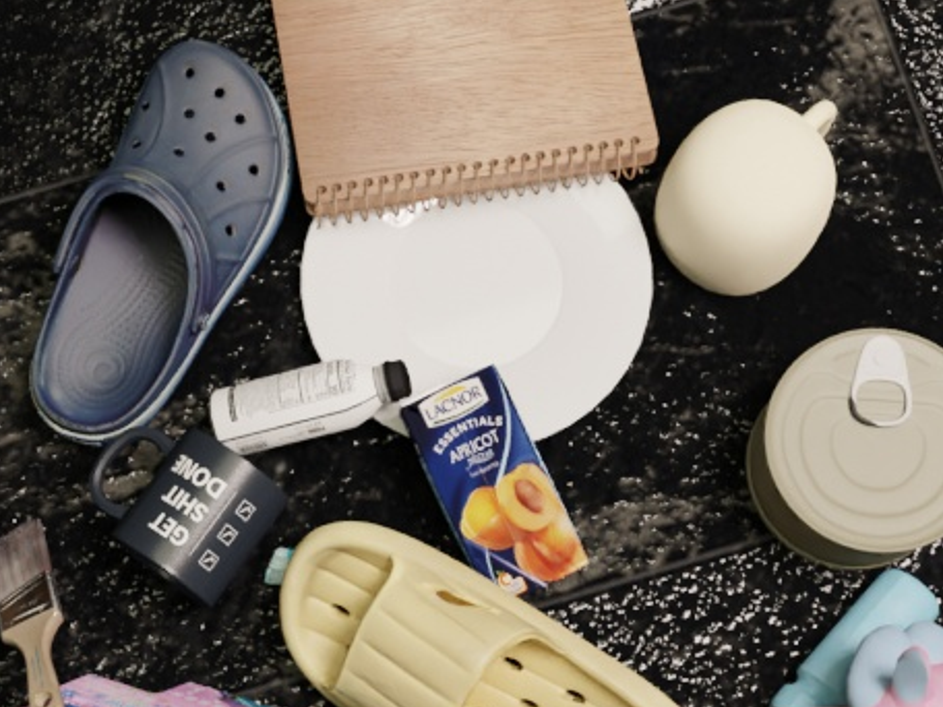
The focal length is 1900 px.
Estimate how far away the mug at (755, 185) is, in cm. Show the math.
Opposite edges: (744, 100), (744, 296)
Actual size ≈ 11.4 cm
Size in pixels = 296 - 100 = 196 px
Distance = focal length × actual size / size in pixels = 1900 × 11.4 / 196 = 110.5 cm
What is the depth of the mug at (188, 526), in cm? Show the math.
Opposite edges: (106, 443), (253, 554)
Actual size ≈ 10.6 cm
Size in pixels = √((253 - 106)² + (554 - 443)²) = 184 px
Distance = focal length × actual size / size in pixels = 1900 × 10.6 / 184 = 109.5 cm
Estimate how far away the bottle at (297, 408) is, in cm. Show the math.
Opposite edges: (212, 426), (410, 375)
Actual size ≈ 11.9 cm
Size in pixels = √((410 - 212)² + (426 - 375)²) = 204 px
Distance = focal length × actual size / size in pixels = 1900 × 11.9 / 204 = 110.8 cm
